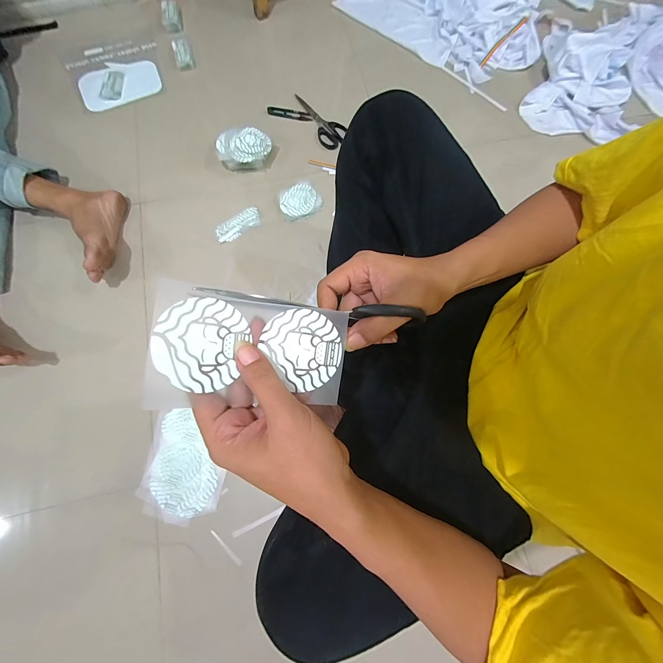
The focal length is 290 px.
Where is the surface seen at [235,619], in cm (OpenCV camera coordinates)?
(-14.9, 44.9, 45.9)

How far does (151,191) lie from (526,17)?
110.0 cm

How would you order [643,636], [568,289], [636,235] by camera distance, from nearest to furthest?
[643,636], [636,235], [568,289]

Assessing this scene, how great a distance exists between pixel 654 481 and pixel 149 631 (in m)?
0.634

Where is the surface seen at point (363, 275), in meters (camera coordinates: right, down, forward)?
(0.031, -0.053, 0.281)

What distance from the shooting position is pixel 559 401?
0.913 ft

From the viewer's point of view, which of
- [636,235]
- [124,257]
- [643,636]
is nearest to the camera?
[643,636]

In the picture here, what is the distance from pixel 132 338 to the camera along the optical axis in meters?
0.592

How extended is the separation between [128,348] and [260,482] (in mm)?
529

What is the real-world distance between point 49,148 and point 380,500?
39.74 inches

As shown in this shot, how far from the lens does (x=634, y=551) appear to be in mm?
183

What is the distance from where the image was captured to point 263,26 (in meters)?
0.880

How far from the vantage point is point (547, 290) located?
324mm

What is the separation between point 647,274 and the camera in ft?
0.711

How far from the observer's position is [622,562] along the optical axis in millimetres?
186

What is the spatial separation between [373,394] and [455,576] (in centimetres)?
24.0

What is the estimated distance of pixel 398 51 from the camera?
80.2 cm

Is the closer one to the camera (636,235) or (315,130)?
(636,235)

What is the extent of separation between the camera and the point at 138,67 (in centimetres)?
75.9

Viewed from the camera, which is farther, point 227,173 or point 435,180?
point 227,173

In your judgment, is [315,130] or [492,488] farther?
[315,130]

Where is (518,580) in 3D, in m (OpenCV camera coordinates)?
(0.174, 0.233, 0.274)

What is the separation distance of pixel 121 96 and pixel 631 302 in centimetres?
108.3
